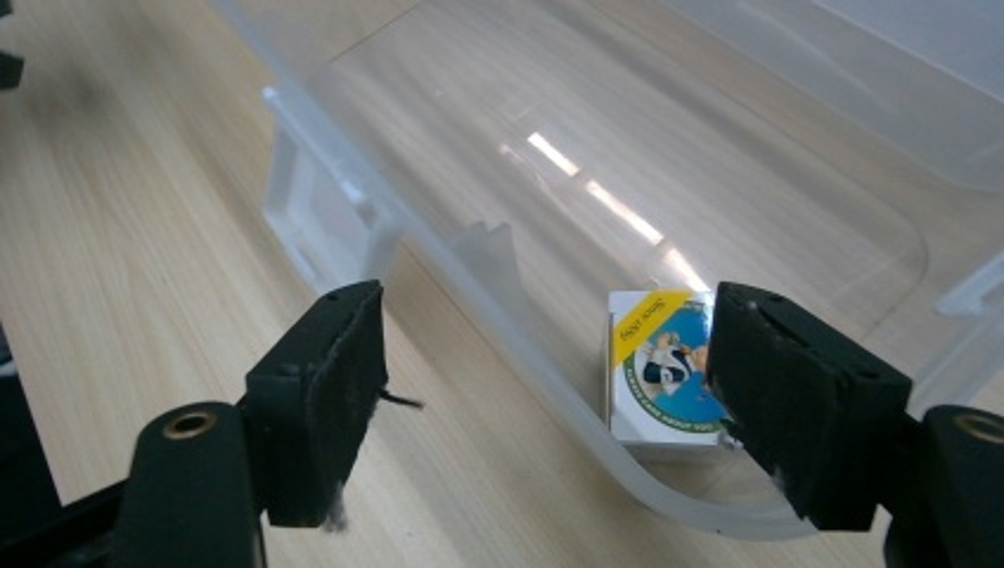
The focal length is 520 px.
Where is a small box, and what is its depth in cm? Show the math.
Pixel: (664, 408)
Endpoints: (666, 289), (666, 443)
Size in pixels = 443 - 289 = 154 px
Actual size ~ 4.5 cm
Depth = focal length * actual size / size in pixels = 520 * 4.5 / 154 = 15.2 cm
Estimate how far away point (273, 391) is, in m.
0.068
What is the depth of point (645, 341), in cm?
15.0
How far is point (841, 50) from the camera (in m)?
0.269
